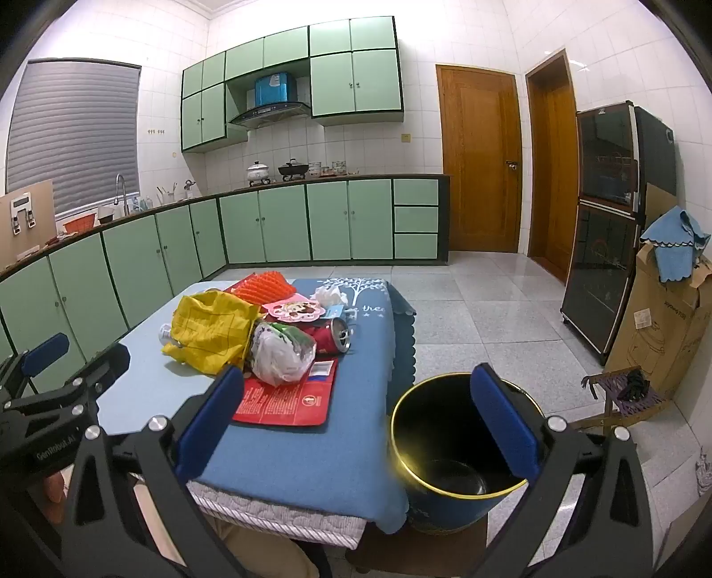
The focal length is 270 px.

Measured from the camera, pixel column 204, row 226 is 2.15 metres away.
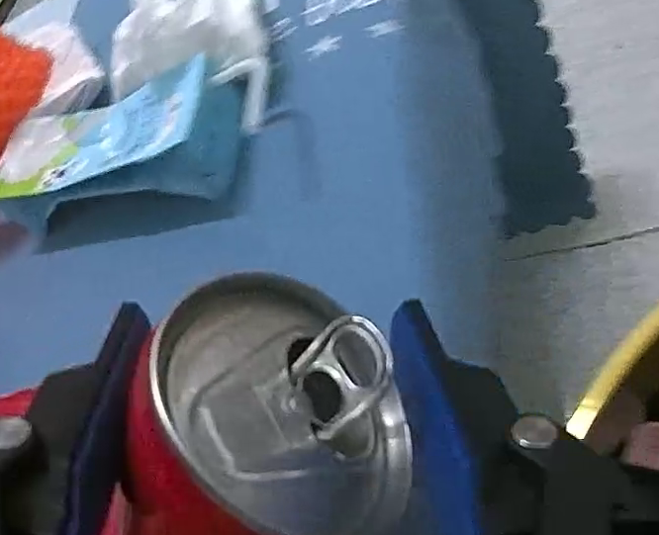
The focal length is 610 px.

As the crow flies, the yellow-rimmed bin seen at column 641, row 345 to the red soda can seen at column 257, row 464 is 0.14 metres.
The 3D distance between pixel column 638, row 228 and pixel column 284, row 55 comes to 0.58 metres.
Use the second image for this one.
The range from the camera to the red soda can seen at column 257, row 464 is 0.09 metres.
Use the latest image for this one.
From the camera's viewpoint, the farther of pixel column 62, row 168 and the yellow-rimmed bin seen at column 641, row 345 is pixel column 62, row 168.
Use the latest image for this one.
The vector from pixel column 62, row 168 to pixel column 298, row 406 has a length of 0.19 metres.
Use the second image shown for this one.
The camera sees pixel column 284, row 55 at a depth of 0.25 metres.
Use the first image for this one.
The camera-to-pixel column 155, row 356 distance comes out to 0.39 metres.
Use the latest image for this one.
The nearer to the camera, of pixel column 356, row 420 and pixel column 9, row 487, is pixel column 9, row 487.
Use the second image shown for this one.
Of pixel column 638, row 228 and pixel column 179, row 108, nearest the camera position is pixel column 179, row 108.
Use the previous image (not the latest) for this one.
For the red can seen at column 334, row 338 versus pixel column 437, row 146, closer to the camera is the red can seen at column 334, row 338.
